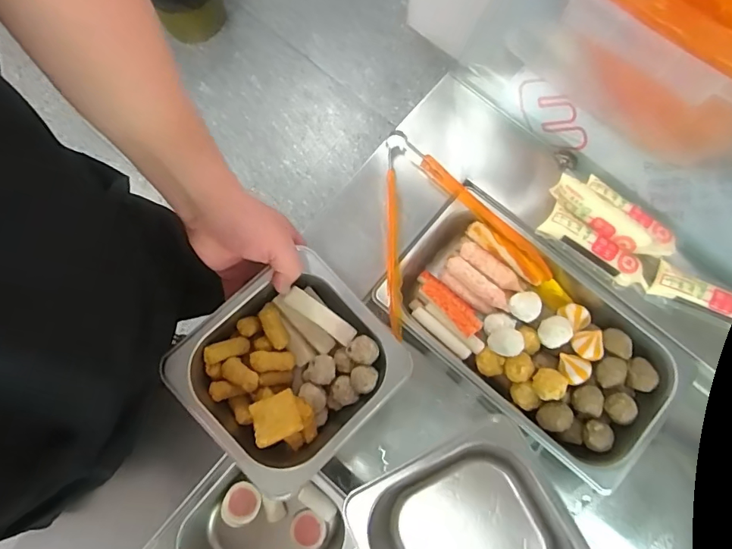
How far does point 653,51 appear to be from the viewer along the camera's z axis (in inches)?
15.72

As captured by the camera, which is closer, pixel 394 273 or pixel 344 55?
pixel 394 273

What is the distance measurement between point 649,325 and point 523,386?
5.99 inches

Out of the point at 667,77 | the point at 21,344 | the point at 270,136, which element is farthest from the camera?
the point at 270,136

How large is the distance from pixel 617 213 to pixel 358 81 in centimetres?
112.8

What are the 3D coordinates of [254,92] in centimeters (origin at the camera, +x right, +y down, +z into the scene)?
(-34.5, -56.2, 145.3)

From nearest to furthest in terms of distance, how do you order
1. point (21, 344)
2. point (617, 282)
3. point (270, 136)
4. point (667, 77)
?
point (21, 344)
point (667, 77)
point (617, 282)
point (270, 136)

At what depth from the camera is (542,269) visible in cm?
53.7

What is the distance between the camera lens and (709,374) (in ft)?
1.72

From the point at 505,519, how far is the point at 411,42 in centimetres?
141.2

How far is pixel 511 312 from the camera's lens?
21.80 inches

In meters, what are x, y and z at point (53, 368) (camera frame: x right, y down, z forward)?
(-0.183, 0.055, 0.276)

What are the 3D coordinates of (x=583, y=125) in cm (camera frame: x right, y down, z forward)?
(24.7, -16.9, 53.6)

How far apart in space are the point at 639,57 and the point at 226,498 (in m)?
0.60

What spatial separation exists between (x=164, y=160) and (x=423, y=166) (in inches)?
11.51

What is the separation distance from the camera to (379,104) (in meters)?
1.43

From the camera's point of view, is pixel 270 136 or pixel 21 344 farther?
pixel 270 136

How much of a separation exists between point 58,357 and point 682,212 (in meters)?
0.59

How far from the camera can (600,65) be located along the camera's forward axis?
56.5 cm

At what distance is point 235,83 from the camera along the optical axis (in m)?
1.46

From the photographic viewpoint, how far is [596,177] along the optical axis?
53.6 cm

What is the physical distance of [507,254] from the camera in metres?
0.55

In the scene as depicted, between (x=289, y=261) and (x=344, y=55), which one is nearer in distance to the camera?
(x=289, y=261)
